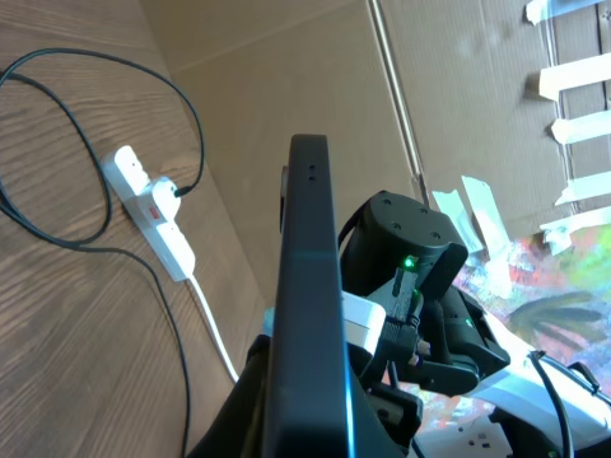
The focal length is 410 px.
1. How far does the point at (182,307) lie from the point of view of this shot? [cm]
60.6 centimeters
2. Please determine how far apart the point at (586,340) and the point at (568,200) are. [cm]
37.4 centimeters
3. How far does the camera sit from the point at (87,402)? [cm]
36.8 centimeters
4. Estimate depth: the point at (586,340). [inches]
41.5 inches
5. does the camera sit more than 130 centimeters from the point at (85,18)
no
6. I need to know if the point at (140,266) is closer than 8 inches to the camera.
no
